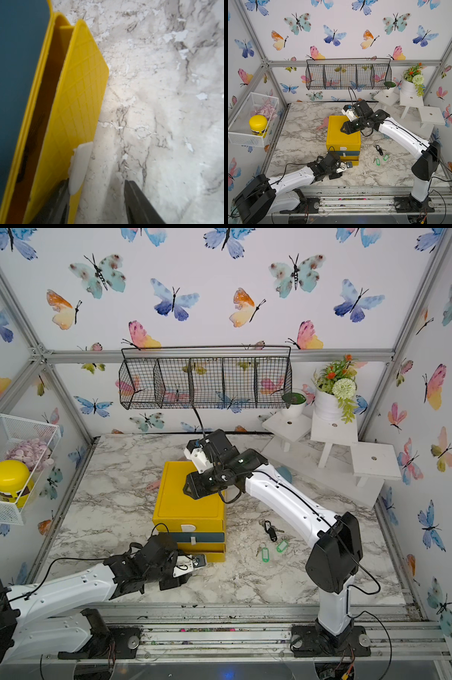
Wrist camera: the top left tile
Checking alignment with the white handle at (80, 168): does the arm go left or right? Reply in plain English. Left, I think.
How far into the scene is the white handle at (80, 168), counting from the camera? Roughly is fine. Reply in plain English. I'd say 4 inches.
